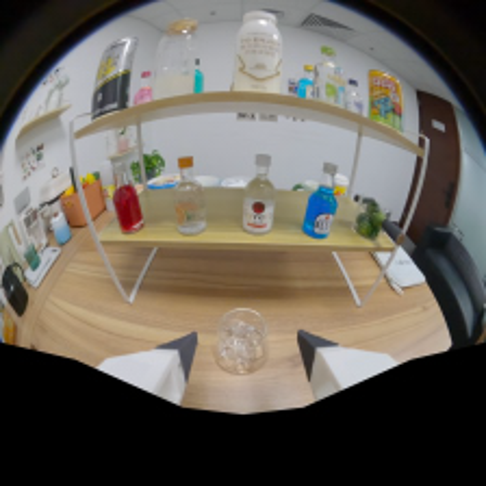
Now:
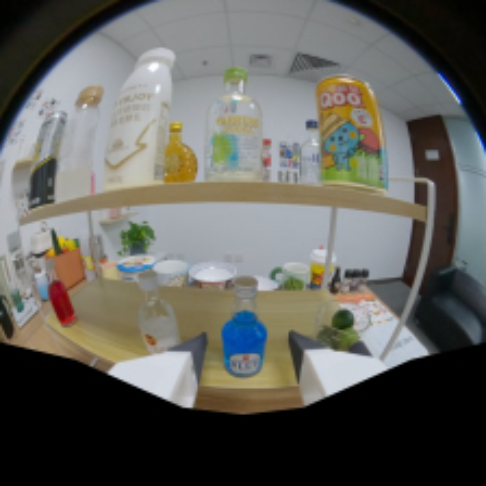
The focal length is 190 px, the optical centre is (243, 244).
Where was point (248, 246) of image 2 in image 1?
[254, 172]
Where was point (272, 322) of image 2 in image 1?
hidden
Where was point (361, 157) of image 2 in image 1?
[392, 114]
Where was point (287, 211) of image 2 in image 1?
[294, 141]
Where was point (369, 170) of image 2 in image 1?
[395, 122]
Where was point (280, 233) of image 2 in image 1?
[287, 161]
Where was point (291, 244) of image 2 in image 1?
[297, 172]
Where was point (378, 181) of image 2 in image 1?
[399, 128]
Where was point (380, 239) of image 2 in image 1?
[381, 182]
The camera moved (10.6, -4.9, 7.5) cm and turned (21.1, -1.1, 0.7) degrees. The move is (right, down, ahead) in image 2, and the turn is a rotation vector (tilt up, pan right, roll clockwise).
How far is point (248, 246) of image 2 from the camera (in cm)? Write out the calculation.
Match in image 1: (254, 172)
Lens distortion: small
Corrected for the turn = (254, 172) rotated by (-21.1, 1.1, -0.7) degrees = (256, 245)
Shift in x = 256 - 248 = 8 px, too small to triangulate
Estimated depth ≈ 203.6 cm
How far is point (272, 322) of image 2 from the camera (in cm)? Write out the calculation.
Match in image 1: hidden, so can't triangulate
Estimated depth ≈ 23.9 cm
